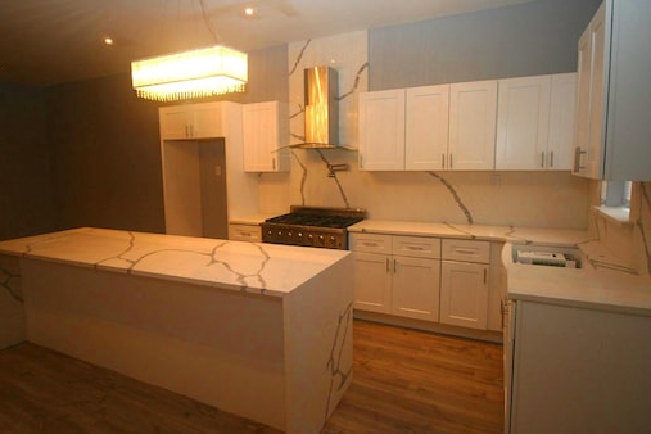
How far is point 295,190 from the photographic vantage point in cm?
425

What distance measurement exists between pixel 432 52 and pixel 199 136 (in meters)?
2.45

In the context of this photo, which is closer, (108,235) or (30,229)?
(108,235)

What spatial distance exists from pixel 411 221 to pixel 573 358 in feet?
6.93

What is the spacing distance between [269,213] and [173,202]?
3.76ft

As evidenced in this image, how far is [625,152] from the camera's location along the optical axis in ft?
5.43

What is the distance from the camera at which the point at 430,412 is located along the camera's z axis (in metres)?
2.32

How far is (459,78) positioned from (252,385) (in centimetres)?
297

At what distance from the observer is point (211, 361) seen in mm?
2284

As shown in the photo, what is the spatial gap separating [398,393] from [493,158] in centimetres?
193

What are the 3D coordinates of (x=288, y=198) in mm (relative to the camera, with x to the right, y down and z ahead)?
(-425, -208, 4339)

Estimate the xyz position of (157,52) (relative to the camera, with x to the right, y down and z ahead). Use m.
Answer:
(-1.85, -1.81, 4.17)

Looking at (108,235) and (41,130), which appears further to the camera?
(41,130)

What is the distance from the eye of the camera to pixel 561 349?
1749 mm

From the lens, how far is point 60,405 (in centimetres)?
229

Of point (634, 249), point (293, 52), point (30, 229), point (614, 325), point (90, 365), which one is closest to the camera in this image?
point (614, 325)

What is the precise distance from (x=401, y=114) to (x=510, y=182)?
1.10 m

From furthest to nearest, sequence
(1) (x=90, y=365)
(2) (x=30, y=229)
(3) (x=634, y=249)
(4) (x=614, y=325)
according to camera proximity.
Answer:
(2) (x=30, y=229) > (1) (x=90, y=365) > (3) (x=634, y=249) > (4) (x=614, y=325)

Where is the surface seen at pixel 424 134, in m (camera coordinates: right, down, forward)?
(0.83, -0.70, 3.37)

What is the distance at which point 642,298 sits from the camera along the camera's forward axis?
1721mm

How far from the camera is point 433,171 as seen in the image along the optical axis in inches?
143

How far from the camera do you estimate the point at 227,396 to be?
226 centimetres

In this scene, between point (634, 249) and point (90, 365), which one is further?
point (90, 365)
